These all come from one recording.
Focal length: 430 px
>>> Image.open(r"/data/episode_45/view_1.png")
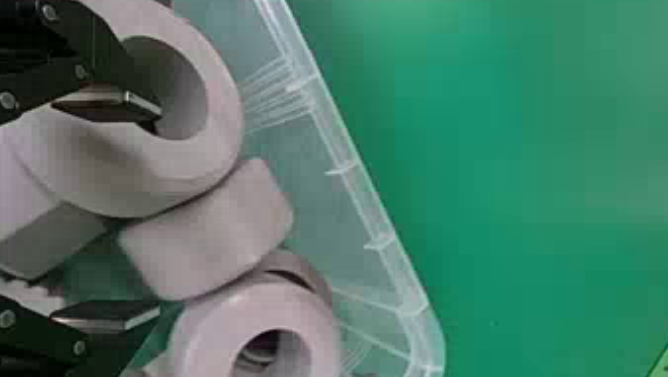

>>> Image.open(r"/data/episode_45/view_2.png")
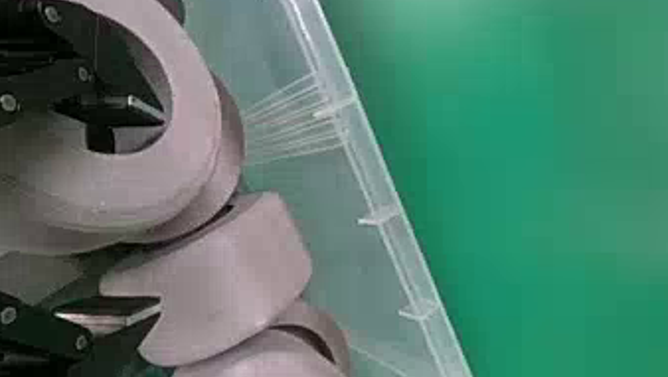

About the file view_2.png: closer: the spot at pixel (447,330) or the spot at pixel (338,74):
The spot at pixel (338,74)
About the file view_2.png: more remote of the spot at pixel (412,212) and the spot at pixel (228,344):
The spot at pixel (412,212)
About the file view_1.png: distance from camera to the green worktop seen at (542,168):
20.5 inches
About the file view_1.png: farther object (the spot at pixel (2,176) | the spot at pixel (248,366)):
The spot at pixel (248,366)
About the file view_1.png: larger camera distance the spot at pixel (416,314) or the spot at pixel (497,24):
The spot at pixel (497,24)
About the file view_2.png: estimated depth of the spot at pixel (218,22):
7.9 inches
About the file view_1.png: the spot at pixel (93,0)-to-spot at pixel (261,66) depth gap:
1.9 inches
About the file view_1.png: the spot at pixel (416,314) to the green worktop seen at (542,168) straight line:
14.2 inches
